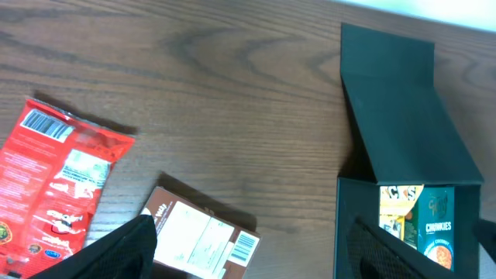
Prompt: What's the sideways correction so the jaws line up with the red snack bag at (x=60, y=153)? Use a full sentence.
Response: Centering the tool tip on the red snack bag calls for a sideways translation of 0.191 m to the left.

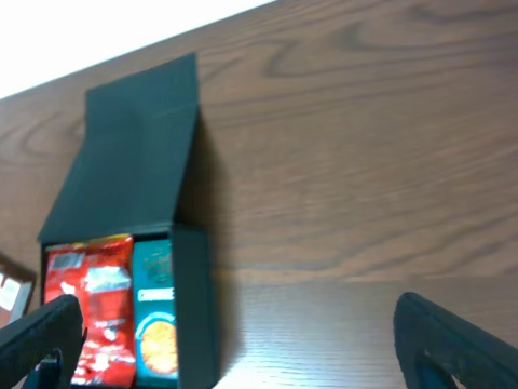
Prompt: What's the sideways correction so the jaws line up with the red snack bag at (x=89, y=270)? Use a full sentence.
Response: Centering the tool tip on the red snack bag at (x=89, y=270) calls for a sideways translation of 0.172 m to the left.

